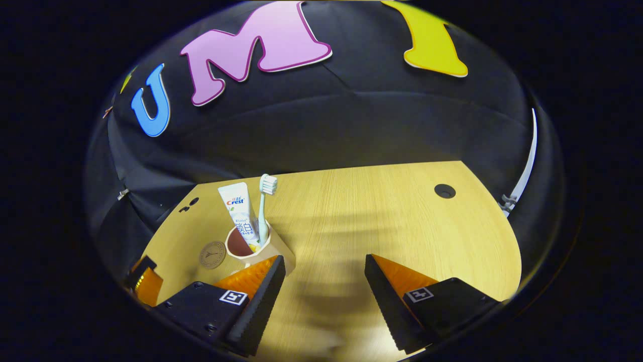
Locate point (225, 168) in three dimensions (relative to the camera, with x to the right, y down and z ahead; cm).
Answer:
(-35.5, -7.0, 51.5)

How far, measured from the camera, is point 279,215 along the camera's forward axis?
36.5 cm

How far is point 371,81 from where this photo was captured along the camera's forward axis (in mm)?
254

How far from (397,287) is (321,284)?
16.7cm

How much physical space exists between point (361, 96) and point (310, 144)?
0.187 m

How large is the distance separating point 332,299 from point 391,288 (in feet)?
0.501

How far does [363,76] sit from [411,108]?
0.135m

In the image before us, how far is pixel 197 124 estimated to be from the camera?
1.124 feet

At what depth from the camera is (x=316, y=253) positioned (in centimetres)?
25.7

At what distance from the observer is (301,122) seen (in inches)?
13.76

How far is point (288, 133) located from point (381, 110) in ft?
0.751

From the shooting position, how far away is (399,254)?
0.215 meters

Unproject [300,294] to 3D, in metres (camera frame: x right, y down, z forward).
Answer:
(-0.033, 0.188, 0.191)

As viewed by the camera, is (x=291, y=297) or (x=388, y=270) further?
(x=291, y=297)

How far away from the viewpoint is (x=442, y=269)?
16.4cm

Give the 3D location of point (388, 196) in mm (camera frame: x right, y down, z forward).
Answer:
(145, 28, 335)

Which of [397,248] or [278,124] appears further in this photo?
[278,124]

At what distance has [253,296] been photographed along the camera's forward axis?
0.069 meters

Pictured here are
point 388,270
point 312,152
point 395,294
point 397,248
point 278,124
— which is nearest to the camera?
point 395,294

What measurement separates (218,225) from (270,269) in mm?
367

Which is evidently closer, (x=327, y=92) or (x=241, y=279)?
(x=241, y=279)

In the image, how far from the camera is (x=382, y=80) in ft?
0.814

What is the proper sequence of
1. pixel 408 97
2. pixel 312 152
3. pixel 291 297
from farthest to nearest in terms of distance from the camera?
pixel 312 152 → pixel 408 97 → pixel 291 297
